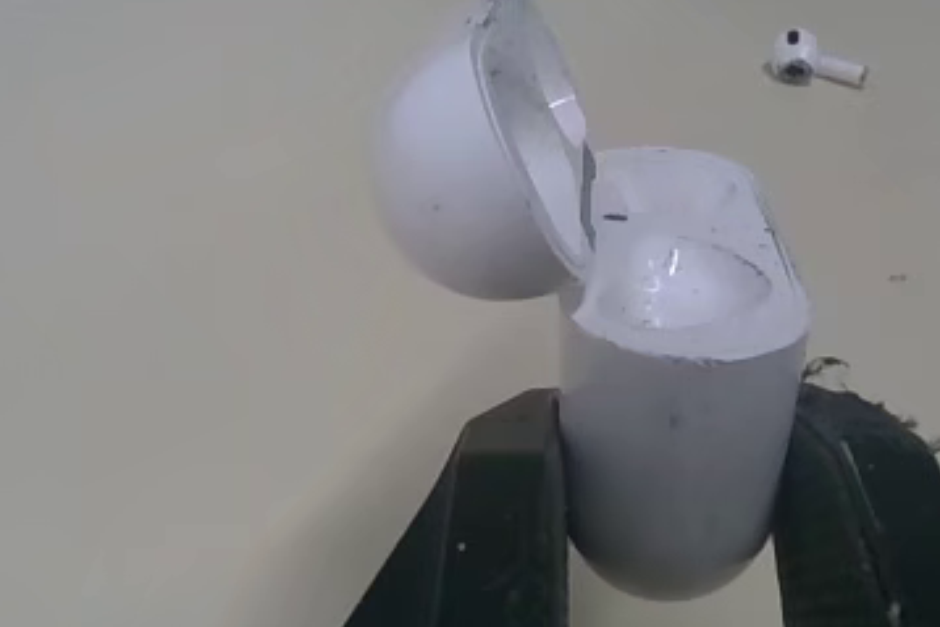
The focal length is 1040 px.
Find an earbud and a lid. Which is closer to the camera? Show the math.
Earbud: at (799, 61), depth ≈ 31.9 cm
Lid: at (484, 156), depth ≈ 8.0 cm
Comparison: 8.0 < 31.9
Answer: lid
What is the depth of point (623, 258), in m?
0.086
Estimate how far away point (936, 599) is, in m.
0.065
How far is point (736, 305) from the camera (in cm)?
8.2
